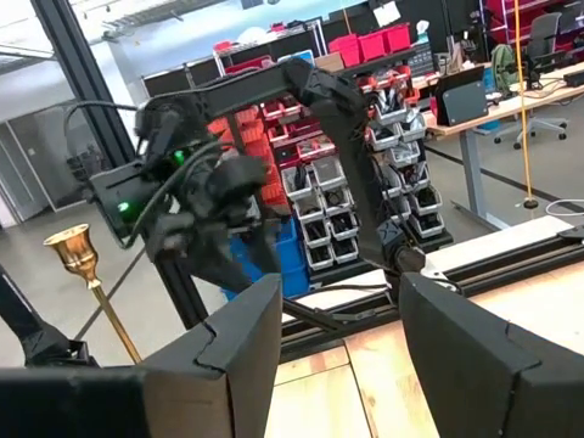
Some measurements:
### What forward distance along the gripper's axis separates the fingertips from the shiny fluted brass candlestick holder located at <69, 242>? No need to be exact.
About 15 cm.

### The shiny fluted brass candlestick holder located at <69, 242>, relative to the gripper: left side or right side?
Left.

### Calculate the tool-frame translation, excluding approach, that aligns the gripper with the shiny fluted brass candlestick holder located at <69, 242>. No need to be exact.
Left by 17 cm, then down by 5 cm.

